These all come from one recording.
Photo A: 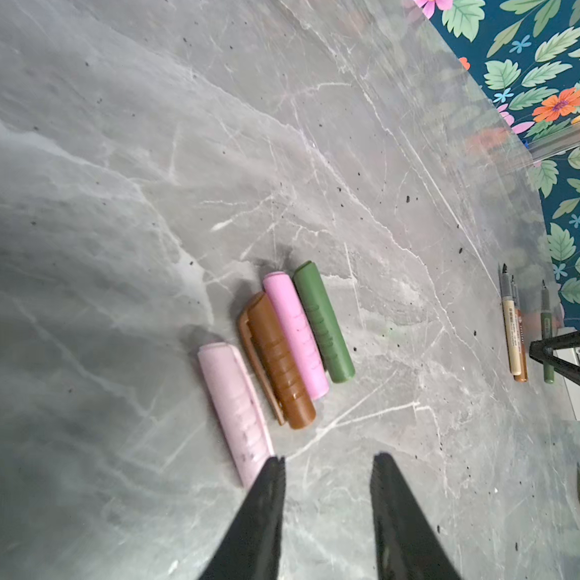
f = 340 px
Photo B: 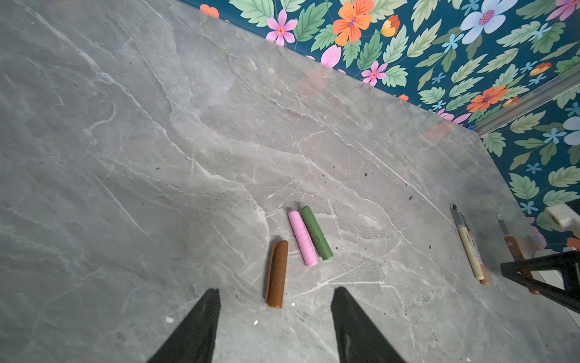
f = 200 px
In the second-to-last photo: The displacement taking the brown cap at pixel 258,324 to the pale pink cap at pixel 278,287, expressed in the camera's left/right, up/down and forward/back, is 0.007 m to the right, 0.015 m up and 0.010 m forward.
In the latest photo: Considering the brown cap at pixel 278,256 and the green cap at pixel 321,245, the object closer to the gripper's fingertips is the brown cap.
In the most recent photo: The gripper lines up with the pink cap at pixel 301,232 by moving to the right.
